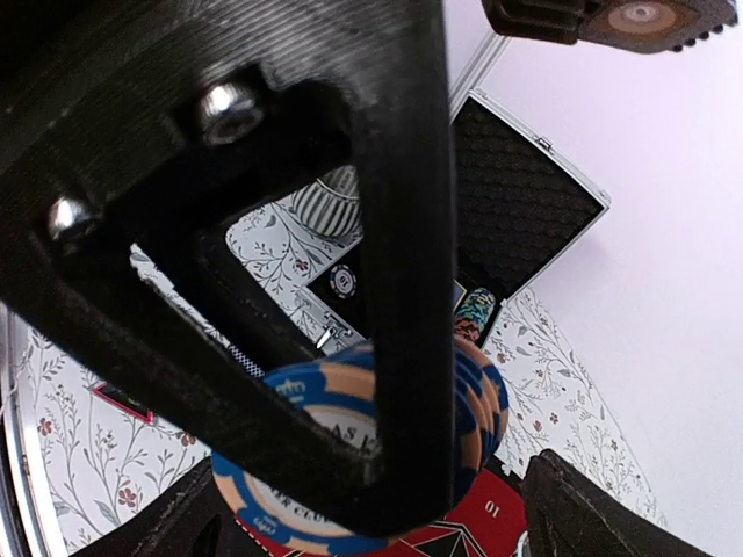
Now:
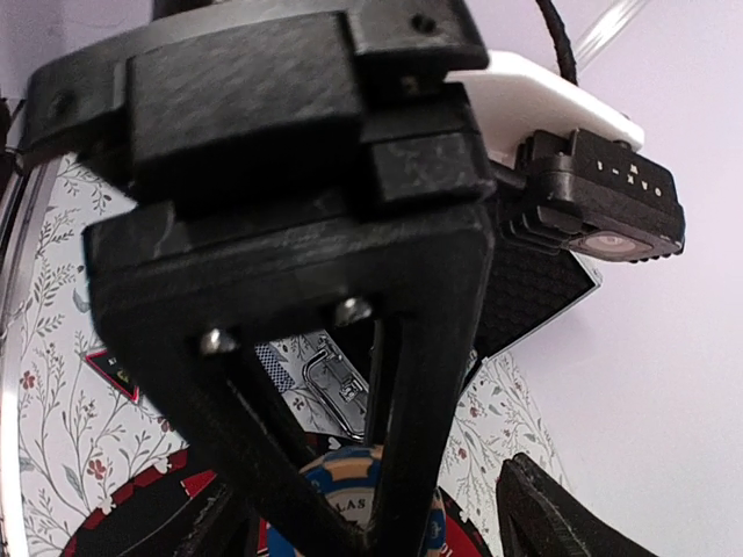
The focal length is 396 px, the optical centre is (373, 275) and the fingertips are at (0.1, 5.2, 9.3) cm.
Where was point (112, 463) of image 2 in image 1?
[140, 488]
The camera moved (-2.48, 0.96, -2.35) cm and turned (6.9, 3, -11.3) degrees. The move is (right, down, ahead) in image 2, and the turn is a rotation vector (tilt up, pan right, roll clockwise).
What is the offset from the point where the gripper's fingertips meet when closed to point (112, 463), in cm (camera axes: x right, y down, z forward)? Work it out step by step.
Same point in image 1: (140, 488)
Lens distortion: too large to triangulate
Estimated depth ≈ 23.9 cm
Right of the camera ≈ -20.5 cm
Down from the camera ≈ 14.7 cm
Offset = (right, down, depth) − fingertips = (-20.5, 14.7, 23.9) − (0.1, 5.2, 9.3) = (-20.6, 9.5, 14.6) cm
Is that point where the fingertips would close? no
